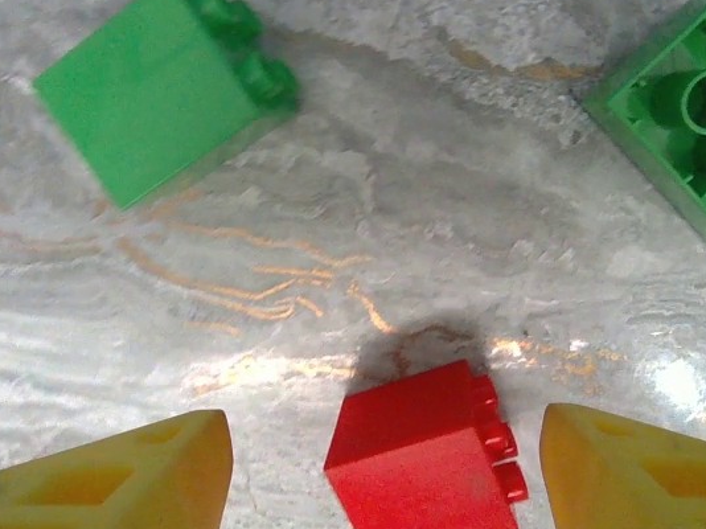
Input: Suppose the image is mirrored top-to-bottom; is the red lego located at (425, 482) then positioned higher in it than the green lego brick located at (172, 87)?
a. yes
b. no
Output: a. yes
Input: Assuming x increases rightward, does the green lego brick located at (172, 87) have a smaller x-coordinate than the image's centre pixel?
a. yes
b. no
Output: a. yes
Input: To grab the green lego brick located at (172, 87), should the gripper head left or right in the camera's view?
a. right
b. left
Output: b. left
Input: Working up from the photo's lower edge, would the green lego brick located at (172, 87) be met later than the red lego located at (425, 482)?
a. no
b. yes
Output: b. yes
